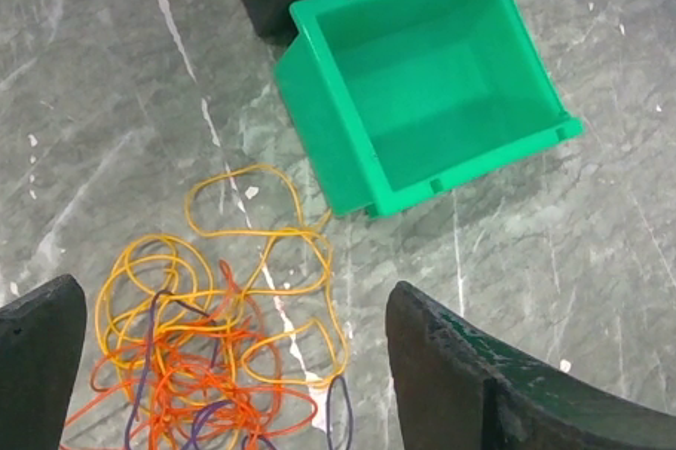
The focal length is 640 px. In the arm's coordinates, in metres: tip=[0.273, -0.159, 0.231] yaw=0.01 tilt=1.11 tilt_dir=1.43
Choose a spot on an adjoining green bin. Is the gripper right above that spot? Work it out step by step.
Adjoining green bin: at (416, 88)
Spot straight below the gripper: (137, 315)
Gap right in the picture ≈ 0.179 m
Gap up in the picture ≈ 0.153 m
Picture right, in the arm's axes = (cos(yaw), sin(yaw)) = (cos(0.01), sin(0.01)) = (1.000, 0.010)
Picture up, in the arm's axes = (-sin(yaw), cos(yaw)) = (-0.010, 1.000)
Move = gap right × picture right + gap up × picture up = 0.179 × (1.000, 0.010) + 0.153 × (-0.010, 1.000) = (0.177, 0.155) m
New position = tip + move = (0.273, -0.159) + (0.177, 0.155) = (0.450, -0.004) m
Length of the move = √(0.177² + 0.155²) = 0.235 m
Lined up (within 0.02 m)? 0.235 ≥ 0.02, so no
